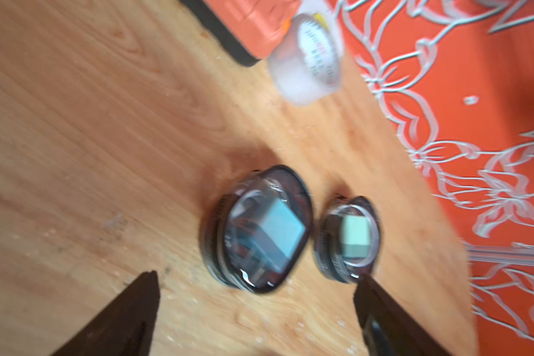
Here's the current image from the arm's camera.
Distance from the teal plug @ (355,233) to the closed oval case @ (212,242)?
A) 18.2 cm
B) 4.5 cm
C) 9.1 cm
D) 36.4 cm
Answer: A
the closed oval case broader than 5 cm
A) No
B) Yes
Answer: B
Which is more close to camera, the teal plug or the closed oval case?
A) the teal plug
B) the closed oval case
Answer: B
